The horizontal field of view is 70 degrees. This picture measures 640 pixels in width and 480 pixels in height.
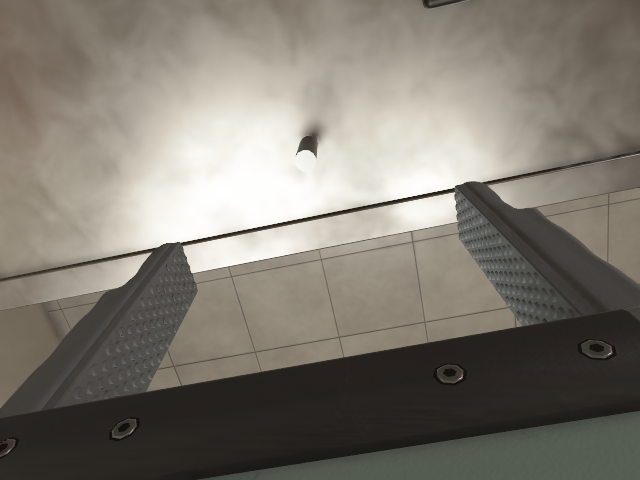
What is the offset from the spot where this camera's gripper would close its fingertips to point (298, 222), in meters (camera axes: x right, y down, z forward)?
(-0.024, -0.020, 0.333)

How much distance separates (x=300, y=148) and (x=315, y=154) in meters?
0.017

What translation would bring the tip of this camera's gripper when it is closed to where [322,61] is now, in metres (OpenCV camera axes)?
(0.003, -0.182, 0.278)

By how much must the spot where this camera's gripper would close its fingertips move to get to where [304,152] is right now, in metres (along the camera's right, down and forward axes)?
(-0.014, -0.079, 0.227)

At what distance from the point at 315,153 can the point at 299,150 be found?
16 millimetres

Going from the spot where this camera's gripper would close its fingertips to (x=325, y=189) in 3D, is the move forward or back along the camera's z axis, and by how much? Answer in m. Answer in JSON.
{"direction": "forward", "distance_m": 0.326}

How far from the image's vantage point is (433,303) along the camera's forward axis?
152.5cm

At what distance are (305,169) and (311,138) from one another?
74 millimetres

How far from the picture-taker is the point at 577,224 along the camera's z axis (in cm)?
141.9

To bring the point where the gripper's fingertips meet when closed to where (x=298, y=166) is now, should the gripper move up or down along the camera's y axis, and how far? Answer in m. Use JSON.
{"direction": "up", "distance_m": 0.068}

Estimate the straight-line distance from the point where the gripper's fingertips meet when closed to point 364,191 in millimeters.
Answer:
335

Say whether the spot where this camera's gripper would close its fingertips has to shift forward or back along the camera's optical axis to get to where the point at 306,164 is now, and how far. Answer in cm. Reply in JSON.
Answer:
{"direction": "forward", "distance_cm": 23.0}

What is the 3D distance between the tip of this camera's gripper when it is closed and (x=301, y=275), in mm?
1313

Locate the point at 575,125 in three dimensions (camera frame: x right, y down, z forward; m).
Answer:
(0.271, -0.122, 0.484)

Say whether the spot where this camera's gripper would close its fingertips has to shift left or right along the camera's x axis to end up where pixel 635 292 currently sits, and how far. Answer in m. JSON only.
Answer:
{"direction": "right", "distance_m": 0.063}

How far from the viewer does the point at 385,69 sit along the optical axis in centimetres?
46.6

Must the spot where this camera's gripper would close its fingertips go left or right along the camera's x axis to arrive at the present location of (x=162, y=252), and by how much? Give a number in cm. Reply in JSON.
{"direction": "left", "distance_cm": 6.1}

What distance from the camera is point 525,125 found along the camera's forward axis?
19.07 inches

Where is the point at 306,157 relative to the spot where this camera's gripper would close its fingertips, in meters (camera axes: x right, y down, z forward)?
(-0.012, -0.075, 0.228)

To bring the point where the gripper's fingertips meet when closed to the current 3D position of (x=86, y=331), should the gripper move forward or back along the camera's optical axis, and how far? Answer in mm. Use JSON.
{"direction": "back", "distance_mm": 58}
